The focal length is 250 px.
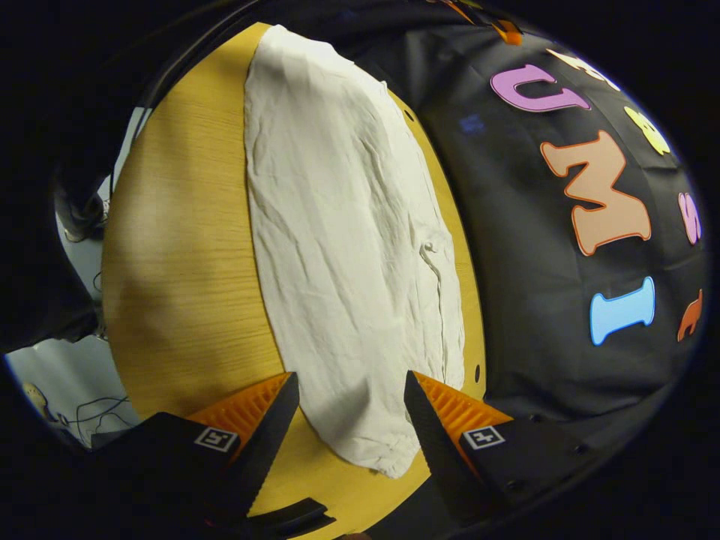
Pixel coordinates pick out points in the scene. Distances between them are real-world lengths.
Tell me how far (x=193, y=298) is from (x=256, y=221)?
0.237 feet

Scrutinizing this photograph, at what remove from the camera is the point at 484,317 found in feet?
2.12

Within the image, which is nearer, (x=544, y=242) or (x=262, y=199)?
(x=262, y=199)

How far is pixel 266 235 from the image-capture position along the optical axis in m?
0.15

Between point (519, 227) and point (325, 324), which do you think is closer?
point (325, 324)

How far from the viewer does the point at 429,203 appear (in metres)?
0.46

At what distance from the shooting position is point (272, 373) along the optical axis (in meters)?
0.14

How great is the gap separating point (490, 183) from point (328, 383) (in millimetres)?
728

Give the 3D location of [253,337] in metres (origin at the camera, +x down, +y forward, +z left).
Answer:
(0.048, 0.135, 0.067)

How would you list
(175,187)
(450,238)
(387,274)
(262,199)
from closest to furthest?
1. (175,187)
2. (262,199)
3. (387,274)
4. (450,238)

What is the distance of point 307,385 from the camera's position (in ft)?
0.50

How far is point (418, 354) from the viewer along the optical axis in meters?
0.26

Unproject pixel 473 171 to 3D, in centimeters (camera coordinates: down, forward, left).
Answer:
(-34.5, 62.6, -35.3)

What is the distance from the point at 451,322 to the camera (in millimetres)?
396

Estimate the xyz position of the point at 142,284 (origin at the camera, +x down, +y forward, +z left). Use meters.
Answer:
(0.008, 0.089, 0.116)

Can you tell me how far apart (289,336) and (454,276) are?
37.9 cm

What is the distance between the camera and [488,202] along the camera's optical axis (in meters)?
0.63

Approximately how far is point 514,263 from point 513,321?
188mm

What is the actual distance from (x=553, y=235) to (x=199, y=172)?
2.499 feet

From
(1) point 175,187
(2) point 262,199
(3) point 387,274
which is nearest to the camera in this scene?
(1) point 175,187

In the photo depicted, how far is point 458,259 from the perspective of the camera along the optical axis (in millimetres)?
539

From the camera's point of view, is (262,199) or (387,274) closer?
(262,199)

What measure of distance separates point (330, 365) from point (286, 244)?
0.11 m
